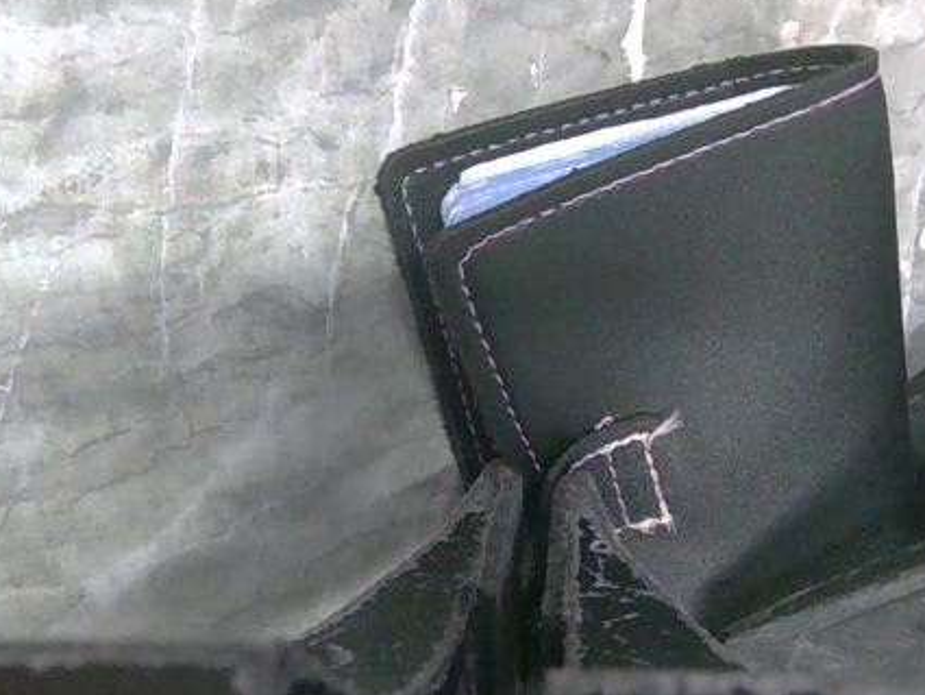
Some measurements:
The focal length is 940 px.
How far forward of the tool tip is the wallet, along the tool axis? -> 1.4 centimetres
Is the wallet positioned to the left or right of the gripper in this frame? -> right
